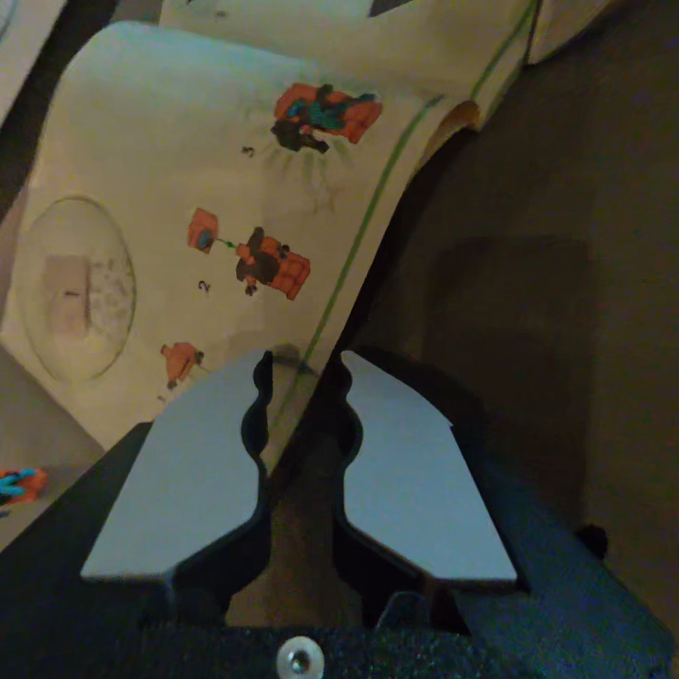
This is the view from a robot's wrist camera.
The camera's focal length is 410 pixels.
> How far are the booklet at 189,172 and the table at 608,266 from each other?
Roughly 0.147 metres
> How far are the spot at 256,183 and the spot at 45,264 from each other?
Roughly 0.122 metres
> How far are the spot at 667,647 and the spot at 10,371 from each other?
Roughly 0.288 metres
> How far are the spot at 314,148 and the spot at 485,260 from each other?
Roughly 0.068 metres
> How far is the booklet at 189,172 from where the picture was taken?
Roughly 0.159 metres
